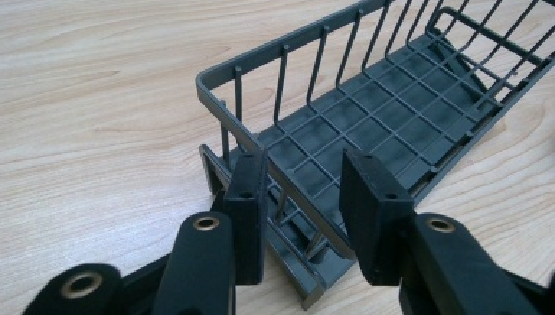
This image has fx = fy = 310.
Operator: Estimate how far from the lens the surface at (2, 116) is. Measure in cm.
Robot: The camera is 22.5 centimeters from the surface at (2, 116).
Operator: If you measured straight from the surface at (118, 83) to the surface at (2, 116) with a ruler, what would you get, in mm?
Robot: Around 83 millimeters.
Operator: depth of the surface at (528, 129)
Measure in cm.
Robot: 27.0 centimeters or so.
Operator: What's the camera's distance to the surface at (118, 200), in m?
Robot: Roughly 0.201 meters from the viewpoint.
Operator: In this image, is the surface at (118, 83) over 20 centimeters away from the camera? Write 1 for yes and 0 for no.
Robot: 1
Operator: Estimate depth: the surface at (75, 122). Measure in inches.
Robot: 9.0 inches.
